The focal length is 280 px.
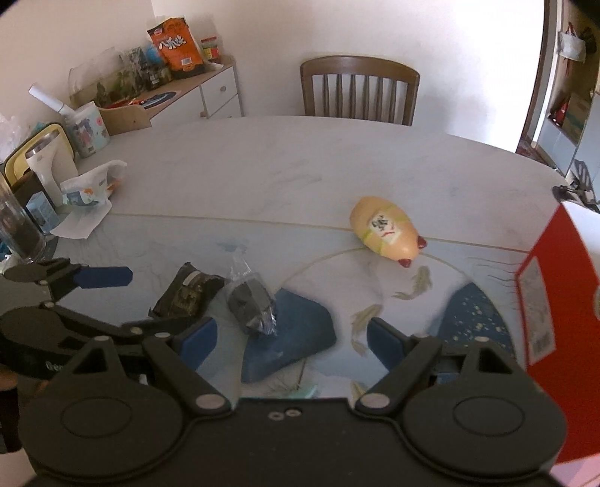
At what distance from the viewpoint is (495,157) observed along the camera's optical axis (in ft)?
1.286

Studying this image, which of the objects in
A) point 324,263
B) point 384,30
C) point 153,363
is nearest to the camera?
point 153,363

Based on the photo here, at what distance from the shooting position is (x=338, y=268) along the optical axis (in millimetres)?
265

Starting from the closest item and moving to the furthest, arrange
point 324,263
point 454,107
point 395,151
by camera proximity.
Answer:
point 324,263
point 395,151
point 454,107

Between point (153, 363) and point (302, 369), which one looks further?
point (302, 369)

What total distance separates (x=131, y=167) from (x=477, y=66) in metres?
1.219

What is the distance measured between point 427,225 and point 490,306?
4.69 inches

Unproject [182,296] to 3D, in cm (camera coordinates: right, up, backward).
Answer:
(-9.3, -3.5, -22.0)

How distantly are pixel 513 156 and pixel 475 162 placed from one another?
135 millimetres

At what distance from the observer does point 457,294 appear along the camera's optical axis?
23.4cm

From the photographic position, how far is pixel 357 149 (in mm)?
408

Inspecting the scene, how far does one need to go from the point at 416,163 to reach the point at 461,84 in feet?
2.813

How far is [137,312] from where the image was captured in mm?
248

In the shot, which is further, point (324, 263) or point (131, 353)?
point (324, 263)

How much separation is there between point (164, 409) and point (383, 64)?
1.130 meters

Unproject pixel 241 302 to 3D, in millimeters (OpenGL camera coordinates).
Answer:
(-39, -36, -207)

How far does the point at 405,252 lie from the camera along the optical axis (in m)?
0.237

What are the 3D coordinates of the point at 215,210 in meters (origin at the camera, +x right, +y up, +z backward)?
(-0.096, 0.056, -0.337)

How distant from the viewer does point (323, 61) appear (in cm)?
85.9

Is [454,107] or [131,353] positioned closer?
[131,353]

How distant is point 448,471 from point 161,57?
1.212 metres

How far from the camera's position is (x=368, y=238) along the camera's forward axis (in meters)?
0.251

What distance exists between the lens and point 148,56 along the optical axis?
0.798 metres
